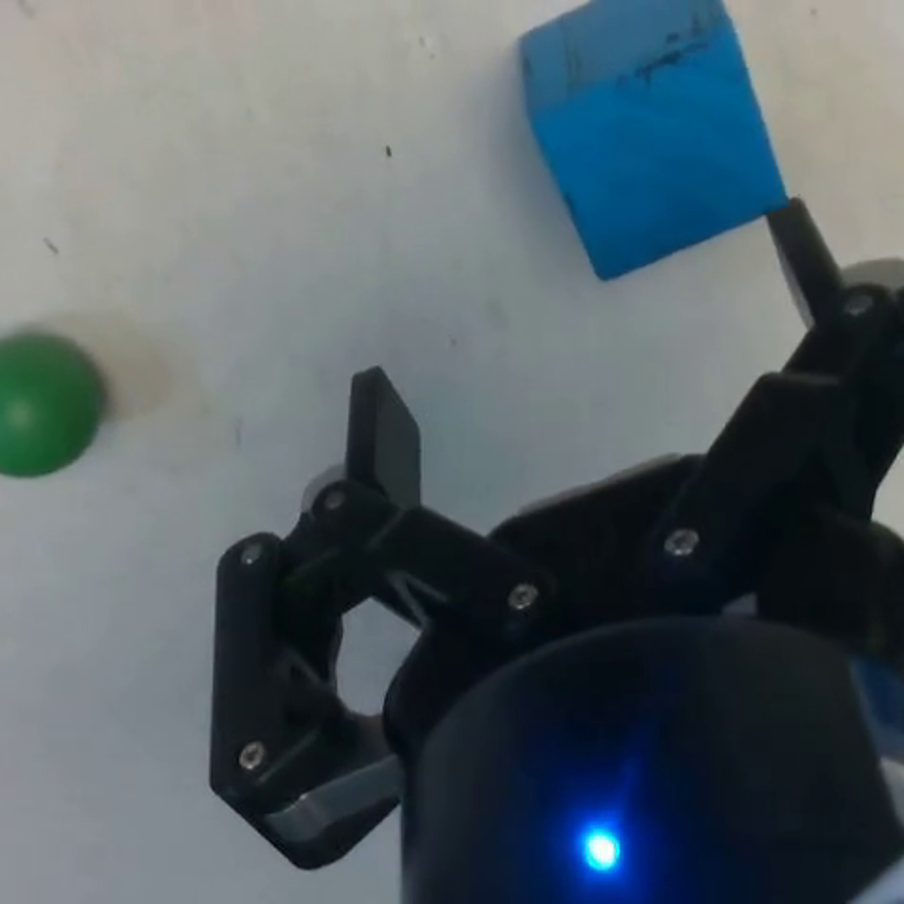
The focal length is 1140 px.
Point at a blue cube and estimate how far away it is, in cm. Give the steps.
Position in the image: (652, 134)
Endpoints: (547, 162), (750, 77)
Span in the image = sqrt((750 - 547)**2 + (162 - 77)**2) = 220 px
Physical span ~ 4.8 cm
Depth = focal length * physical span / span in the image = 1140 * 4.8 / 220 = 24.9 cm
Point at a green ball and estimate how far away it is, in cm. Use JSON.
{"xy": [25, 403], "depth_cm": 33.5}
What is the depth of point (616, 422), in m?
0.38
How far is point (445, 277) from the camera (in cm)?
34.8
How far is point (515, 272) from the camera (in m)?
0.35
